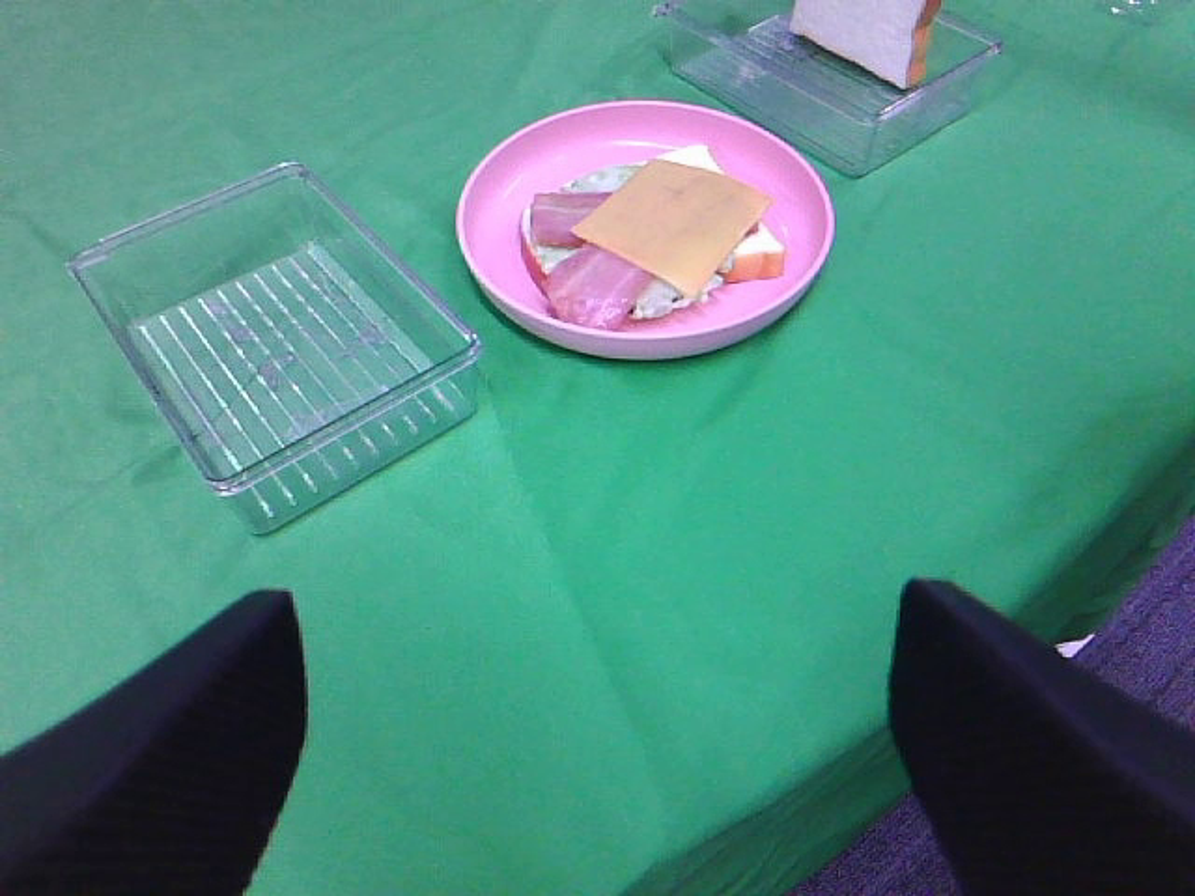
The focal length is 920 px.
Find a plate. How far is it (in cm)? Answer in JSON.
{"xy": [562, 148], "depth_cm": 57.8}
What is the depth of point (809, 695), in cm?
36.9
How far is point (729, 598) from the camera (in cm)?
39.6
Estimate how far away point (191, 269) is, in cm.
51.7
